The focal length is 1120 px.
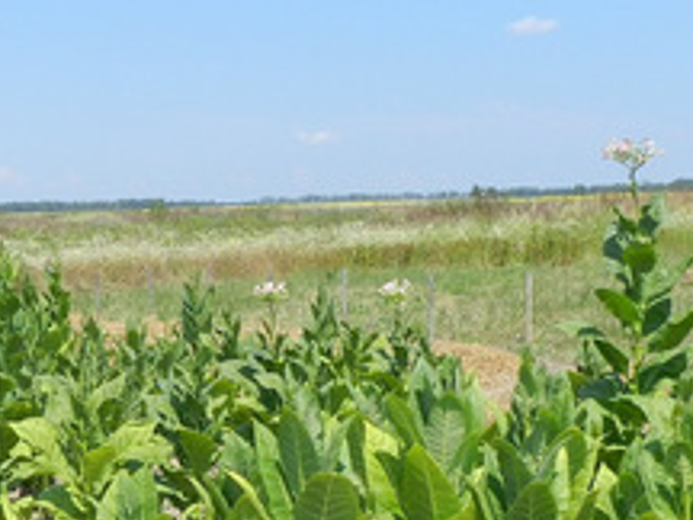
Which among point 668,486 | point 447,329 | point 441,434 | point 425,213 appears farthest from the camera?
point 425,213

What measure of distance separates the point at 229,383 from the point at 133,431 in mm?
1064

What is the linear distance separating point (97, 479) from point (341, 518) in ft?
4.16

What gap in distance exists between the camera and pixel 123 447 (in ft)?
15.7

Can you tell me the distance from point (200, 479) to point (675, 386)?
2.22 metres

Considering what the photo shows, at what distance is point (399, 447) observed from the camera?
4285 mm

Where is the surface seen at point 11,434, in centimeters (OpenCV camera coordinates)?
(-163, 85, 533)

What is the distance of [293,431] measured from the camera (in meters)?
4.17

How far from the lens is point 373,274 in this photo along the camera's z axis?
2825 centimetres

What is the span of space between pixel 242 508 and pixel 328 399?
1602 mm

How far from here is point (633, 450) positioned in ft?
12.1

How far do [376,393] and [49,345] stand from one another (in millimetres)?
3000

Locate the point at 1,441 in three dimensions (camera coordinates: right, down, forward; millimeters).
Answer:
(-1669, 880, 5313)

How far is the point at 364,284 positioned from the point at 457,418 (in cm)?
2158

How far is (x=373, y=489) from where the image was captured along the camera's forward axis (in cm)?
408

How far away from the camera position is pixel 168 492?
489cm

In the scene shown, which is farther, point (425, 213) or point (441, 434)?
point (425, 213)

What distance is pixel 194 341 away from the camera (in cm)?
693

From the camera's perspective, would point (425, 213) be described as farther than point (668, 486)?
Yes

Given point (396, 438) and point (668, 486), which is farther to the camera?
point (396, 438)

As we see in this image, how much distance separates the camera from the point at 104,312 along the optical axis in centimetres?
1994

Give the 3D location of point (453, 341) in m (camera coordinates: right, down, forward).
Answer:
(1.46, 1.14, 15.32)

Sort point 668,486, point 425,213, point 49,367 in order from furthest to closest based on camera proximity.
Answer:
1. point 425,213
2. point 49,367
3. point 668,486
